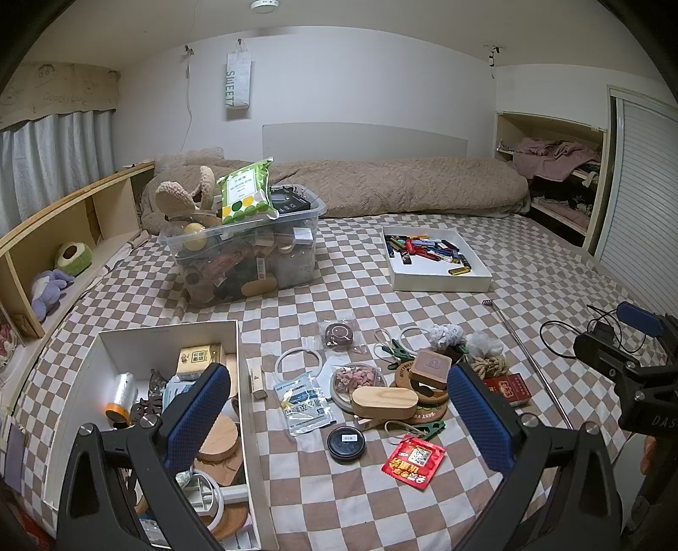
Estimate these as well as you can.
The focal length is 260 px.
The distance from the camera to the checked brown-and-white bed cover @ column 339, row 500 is 237 millimetres.
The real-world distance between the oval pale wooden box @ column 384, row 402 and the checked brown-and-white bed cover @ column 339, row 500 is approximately 146 millimetres.
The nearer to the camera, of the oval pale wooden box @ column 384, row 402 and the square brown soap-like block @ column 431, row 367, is the oval pale wooden box.
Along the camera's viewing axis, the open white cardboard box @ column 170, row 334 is 339 millimetres out.
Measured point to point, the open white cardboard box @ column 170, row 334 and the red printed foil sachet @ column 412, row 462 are 392 millimetres apart.
